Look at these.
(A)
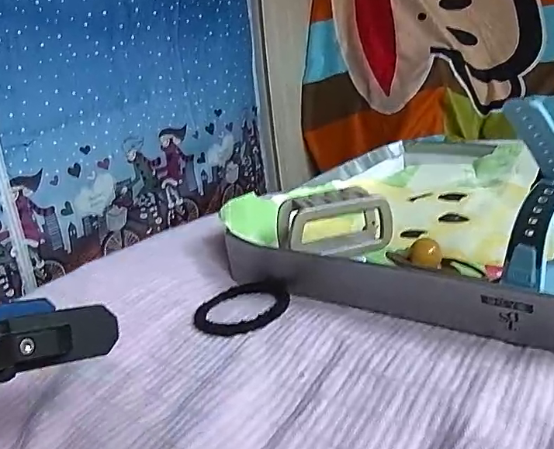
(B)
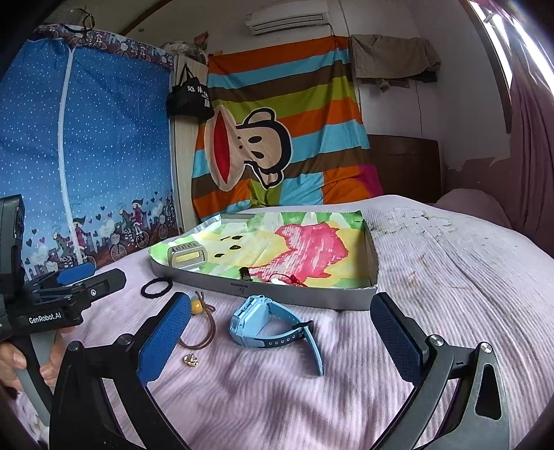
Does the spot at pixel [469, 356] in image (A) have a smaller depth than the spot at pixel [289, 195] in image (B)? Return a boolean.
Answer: True
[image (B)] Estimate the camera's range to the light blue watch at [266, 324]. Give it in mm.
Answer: 219 millimeters
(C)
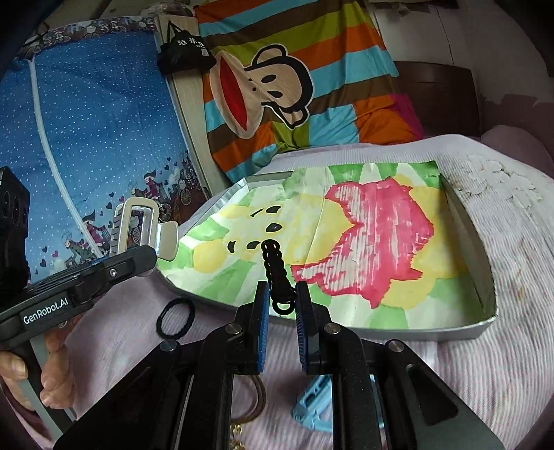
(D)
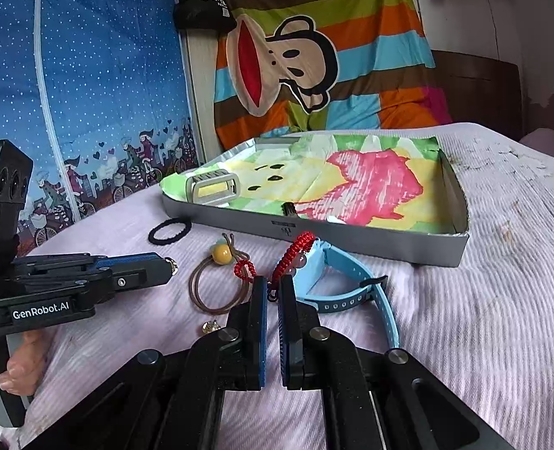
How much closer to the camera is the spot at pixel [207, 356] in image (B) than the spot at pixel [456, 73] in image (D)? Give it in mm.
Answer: 872 millimeters
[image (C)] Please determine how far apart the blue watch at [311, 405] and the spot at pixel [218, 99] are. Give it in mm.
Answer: 1514 millimeters
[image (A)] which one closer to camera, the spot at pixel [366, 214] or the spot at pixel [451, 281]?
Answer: The spot at pixel [451, 281]
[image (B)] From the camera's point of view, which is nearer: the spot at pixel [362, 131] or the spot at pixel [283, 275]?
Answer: The spot at pixel [283, 275]
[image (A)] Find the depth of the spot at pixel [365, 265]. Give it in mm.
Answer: 224 millimeters
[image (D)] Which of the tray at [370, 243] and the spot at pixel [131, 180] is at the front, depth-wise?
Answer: The tray at [370, 243]
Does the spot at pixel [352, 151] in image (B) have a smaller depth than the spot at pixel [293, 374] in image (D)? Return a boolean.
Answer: False
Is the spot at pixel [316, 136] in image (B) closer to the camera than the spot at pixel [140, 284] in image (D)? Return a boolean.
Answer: False
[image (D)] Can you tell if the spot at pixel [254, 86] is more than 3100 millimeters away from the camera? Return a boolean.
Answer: False
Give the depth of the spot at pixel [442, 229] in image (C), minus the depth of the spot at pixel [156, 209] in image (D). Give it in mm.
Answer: -131 millimeters
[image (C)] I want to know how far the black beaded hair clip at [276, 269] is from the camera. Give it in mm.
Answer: 128 millimeters
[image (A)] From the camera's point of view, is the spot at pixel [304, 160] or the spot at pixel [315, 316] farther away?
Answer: The spot at pixel [304, 160]
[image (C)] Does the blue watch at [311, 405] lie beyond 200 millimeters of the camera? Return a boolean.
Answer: False
